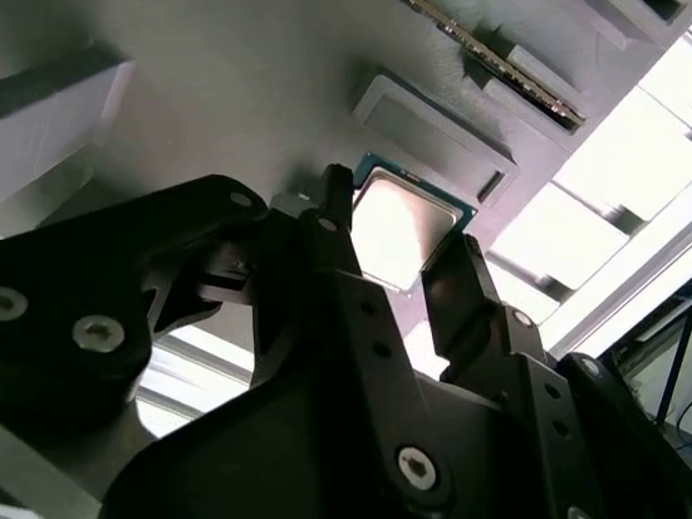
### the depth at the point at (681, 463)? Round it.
approx. 0.09 m

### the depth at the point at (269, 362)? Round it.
approx. 0.10 m

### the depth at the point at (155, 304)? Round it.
approx. 0.09 m

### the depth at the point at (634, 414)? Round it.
approx. 0.10 m

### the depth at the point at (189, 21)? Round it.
approx. 0.15 m

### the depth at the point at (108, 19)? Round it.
approx. 0.16 m

